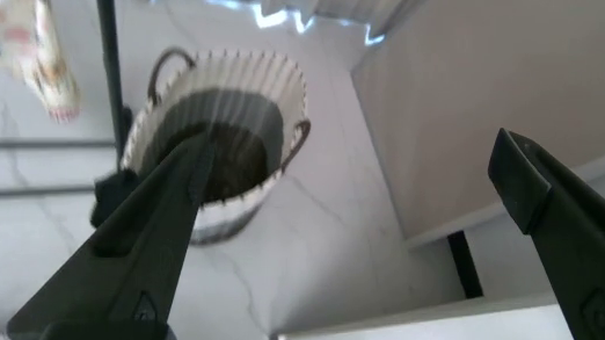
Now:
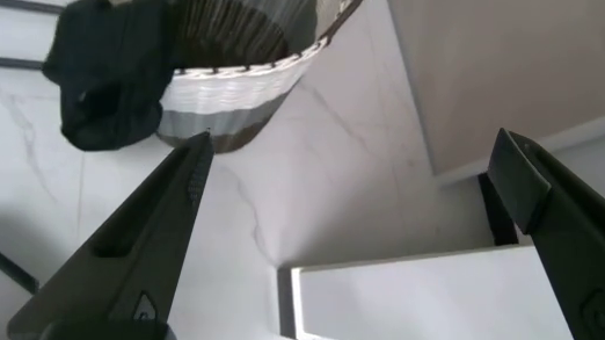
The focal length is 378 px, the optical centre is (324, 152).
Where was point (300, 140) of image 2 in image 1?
[284, 224]
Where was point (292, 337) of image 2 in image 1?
out of view
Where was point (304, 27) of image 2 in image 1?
[276, 142]
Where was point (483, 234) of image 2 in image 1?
[455, 290]
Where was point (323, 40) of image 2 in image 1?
[278, 172]
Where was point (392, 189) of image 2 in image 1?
[367, 257]
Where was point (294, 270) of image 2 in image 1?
[281, 339]
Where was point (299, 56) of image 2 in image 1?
[261, 188]
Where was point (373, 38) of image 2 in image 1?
[344, 126]
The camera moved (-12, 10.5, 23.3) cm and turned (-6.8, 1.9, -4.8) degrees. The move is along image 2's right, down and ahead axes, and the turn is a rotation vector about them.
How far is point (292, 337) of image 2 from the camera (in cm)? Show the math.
Match in image 1: out of view, so can't triangulate
Estimated depth ≈ 82.1 cm
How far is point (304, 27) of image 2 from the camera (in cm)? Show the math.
Match in image 1: (276, 142)
Lens distortion: small
Without the rotation = (276, 142) rotated by (6.8, -1.9, 4.8) degrees = (266, 92)
Shift in y = 92 - 27 = 65 px
Pixels from centre = 92 - 152 = -60 px
Depth = (focal length · move down - pixels from centre · move ahead) / shift = (378 · 10.5 - (-60) · 23.3) / 65 = (3969 - (-1398)) / 65 = 5367 / 65 = 82.6 cm
